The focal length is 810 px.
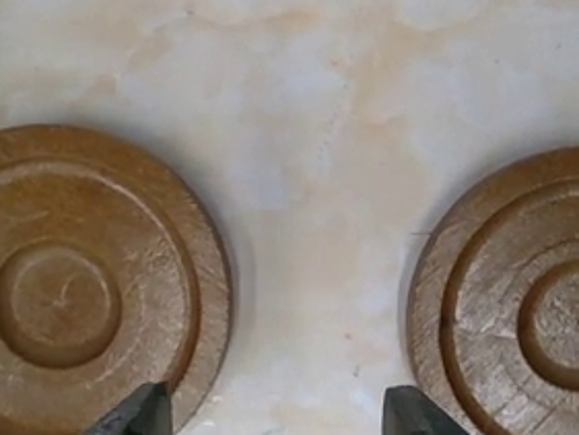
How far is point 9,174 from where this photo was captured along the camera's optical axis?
246 millimetres

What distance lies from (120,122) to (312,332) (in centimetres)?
8.9

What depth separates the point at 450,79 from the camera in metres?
0.25

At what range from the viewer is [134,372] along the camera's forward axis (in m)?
0.25

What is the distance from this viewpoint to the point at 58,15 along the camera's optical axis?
0.25 metres

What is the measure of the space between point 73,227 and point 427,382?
0.12 m

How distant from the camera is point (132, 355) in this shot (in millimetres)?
247

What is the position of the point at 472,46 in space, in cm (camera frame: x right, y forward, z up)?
(5.6, 25.0, 5.2)

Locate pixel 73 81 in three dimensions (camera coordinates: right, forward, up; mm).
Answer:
(-67, 254, 42)

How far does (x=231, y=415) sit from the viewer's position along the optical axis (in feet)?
0.84

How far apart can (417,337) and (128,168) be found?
100mm

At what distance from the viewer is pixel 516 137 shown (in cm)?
25.1

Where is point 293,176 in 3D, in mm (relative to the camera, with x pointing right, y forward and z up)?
(1, 253, 12)

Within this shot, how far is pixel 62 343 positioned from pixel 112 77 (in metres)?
0.08

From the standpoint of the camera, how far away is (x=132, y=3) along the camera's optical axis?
0.25m

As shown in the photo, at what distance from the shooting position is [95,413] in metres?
0.25

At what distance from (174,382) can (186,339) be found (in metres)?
0.01
